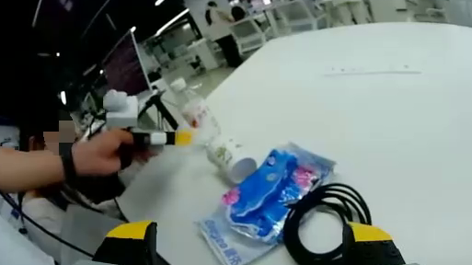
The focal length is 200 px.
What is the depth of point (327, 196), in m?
0.23
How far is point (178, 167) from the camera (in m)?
0.47
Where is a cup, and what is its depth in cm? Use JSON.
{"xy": [226, 154], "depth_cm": 32.9}
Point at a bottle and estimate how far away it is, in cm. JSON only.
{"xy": [195, 110], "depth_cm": 42.0}
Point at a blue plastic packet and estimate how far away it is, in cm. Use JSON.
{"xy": [245, 227], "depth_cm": 23.3}
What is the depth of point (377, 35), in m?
0.60
